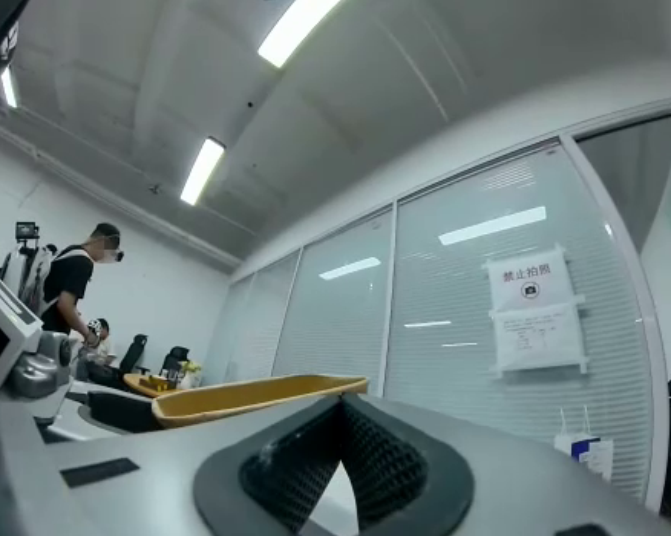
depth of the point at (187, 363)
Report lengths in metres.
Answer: 1.965
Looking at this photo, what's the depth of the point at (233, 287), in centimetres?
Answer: 341.5
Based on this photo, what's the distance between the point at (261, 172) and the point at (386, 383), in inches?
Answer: 117.8
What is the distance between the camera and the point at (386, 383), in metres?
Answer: 0.986
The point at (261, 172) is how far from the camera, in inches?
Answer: 117.4
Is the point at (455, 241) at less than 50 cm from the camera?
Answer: No
